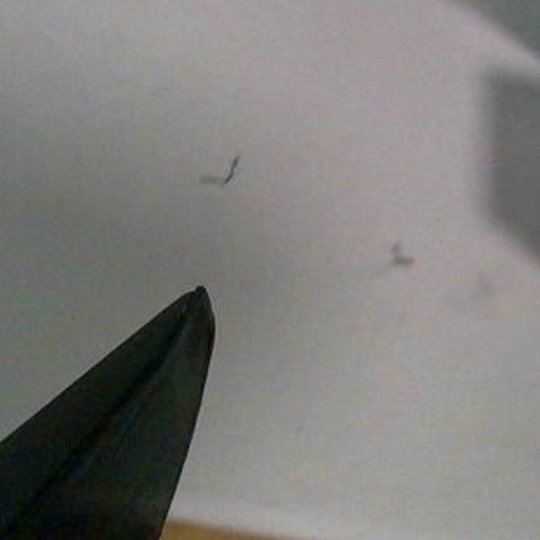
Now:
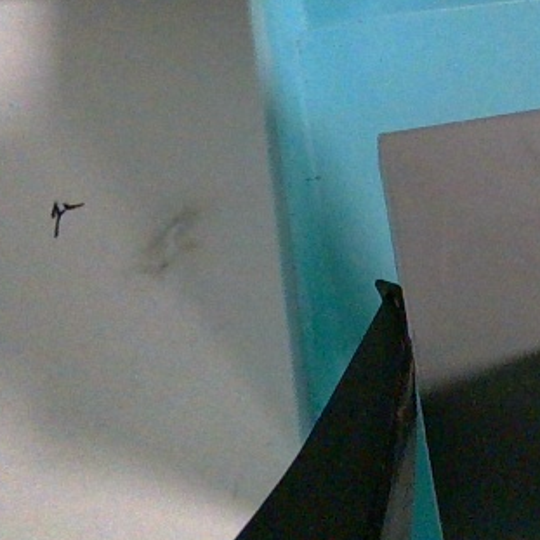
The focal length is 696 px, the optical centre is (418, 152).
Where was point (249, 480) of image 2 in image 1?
[536, 42]
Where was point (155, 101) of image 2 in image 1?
out of view
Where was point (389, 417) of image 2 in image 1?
on the gripper
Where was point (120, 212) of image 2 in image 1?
out of view
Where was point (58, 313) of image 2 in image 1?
out of view
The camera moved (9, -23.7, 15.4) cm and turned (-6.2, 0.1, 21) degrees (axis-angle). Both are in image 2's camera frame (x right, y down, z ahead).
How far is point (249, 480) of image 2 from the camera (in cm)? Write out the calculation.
Same point in image 1: (536, 42)
Lens distortion: small
With the camera's turn undone = (536, 42) rotated by (6.2, -0.1, -21) degrees = (475, -71)
Disparity in y = -71 - 480 = -551 px
Pixels from centre = -71 - 152 = -223 px
Depth = (focal length * move down - pixels from centre * move ahead) / disparity = (696 * (-23.7) - (-223) * 15.4) / (-551) = (-16495.2 - (-3434.2)) / (-551) = -13061 / (-551) = 23.7 cm
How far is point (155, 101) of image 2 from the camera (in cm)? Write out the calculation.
Same point in image 1: out of view, so can't triangulate
Estimated depth ~ 29.7 cm
